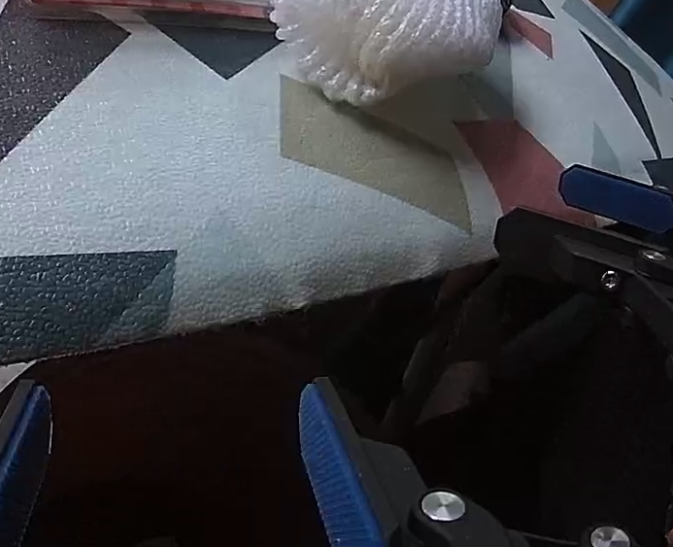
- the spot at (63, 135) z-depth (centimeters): 17.3
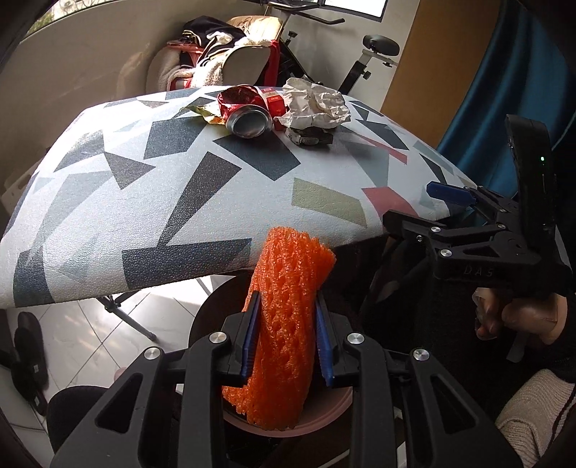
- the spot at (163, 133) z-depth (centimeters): 28.9
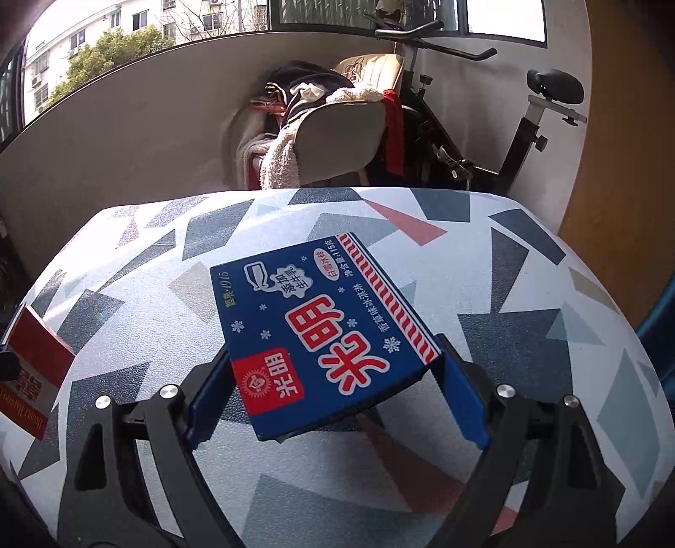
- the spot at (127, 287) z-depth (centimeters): 23.6
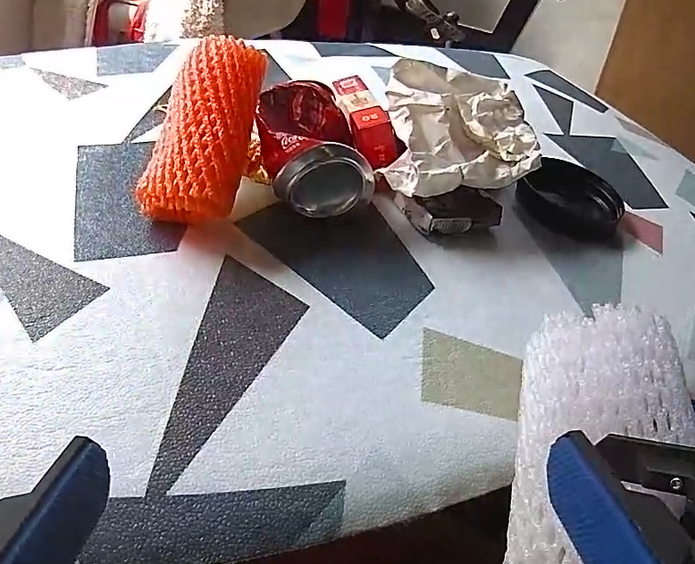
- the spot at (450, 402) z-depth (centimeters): 26.8
